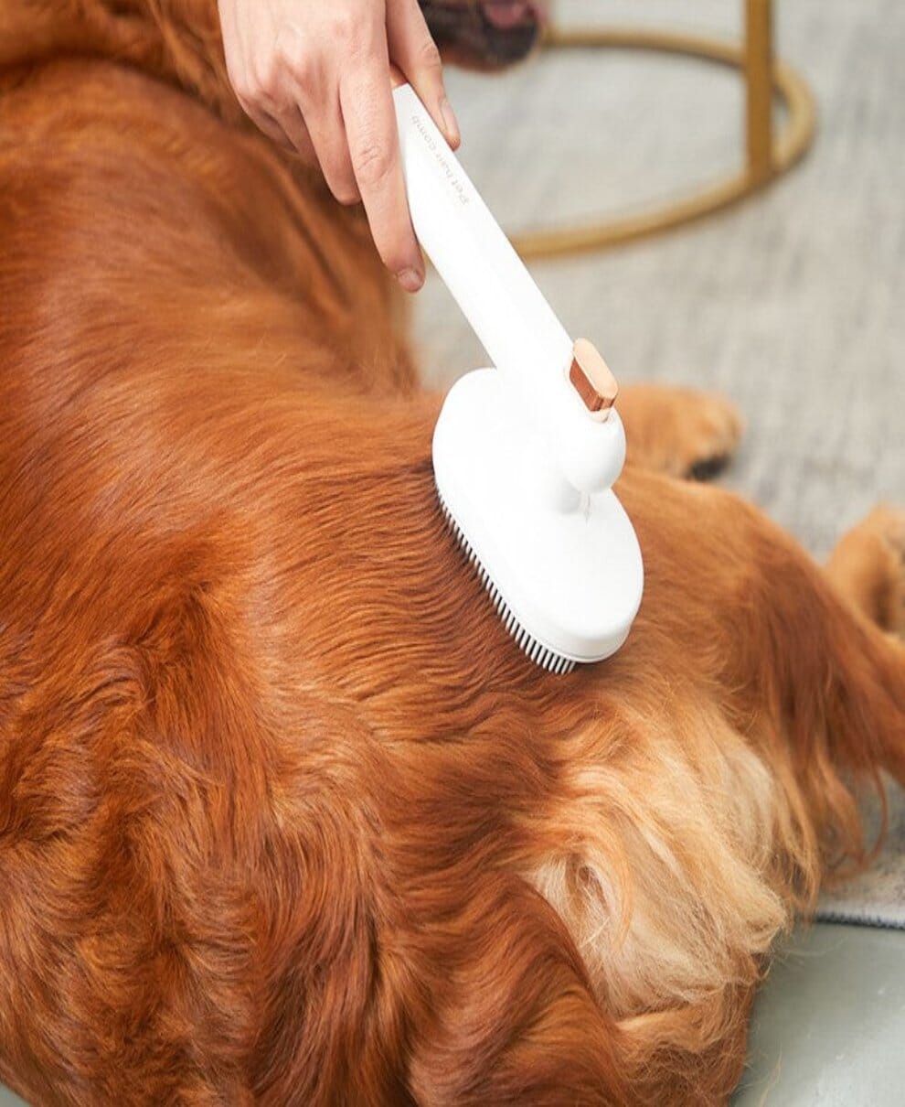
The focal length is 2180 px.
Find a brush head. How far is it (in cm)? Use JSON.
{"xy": [536, 527], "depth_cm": 69.5}
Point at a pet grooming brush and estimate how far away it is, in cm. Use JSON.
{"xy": [522, 428], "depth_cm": 71.2}
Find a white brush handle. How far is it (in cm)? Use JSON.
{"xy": [500, 300], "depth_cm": 70.6}
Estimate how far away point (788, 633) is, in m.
0.81
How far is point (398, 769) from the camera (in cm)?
67.0
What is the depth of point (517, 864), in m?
0.68
